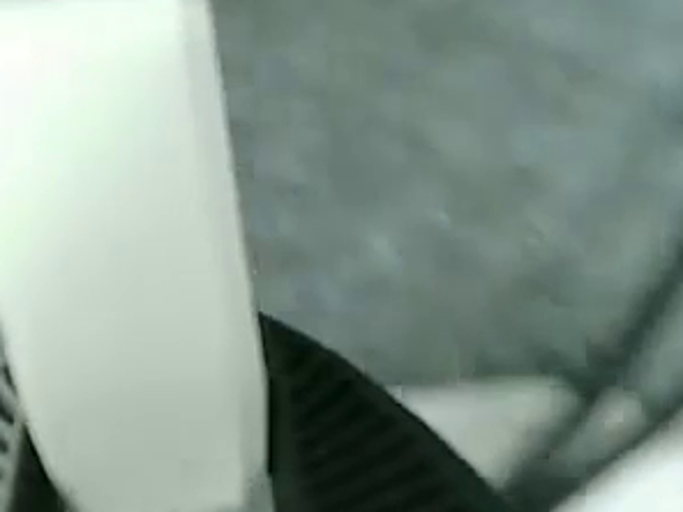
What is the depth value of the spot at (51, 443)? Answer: 4.0 in.
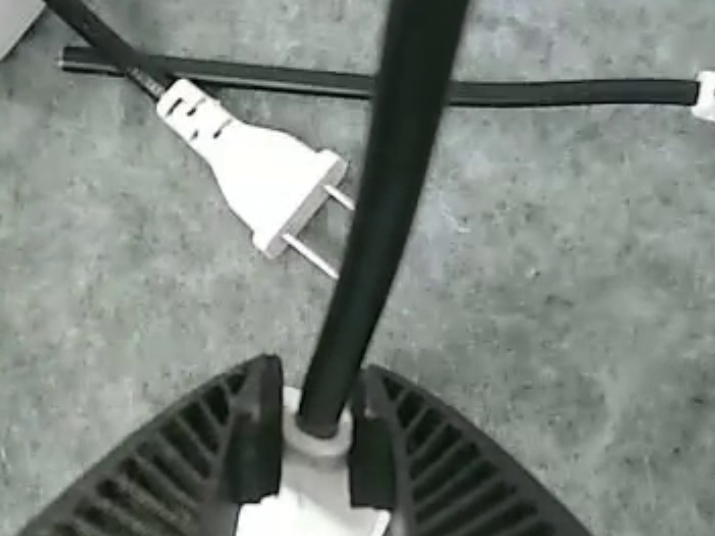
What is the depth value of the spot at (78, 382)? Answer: 7.9 in.
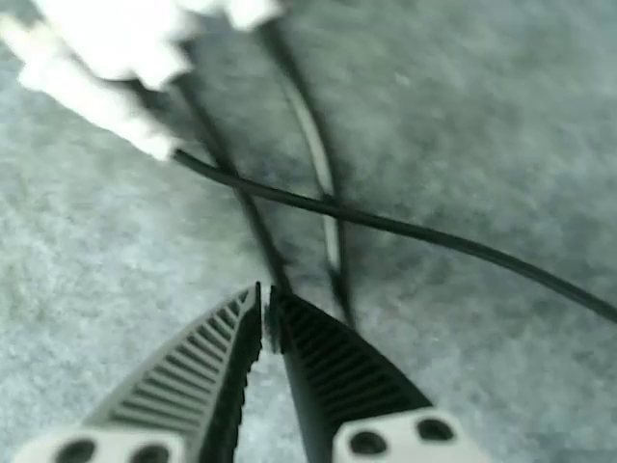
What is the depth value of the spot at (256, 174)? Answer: 4.5 in.
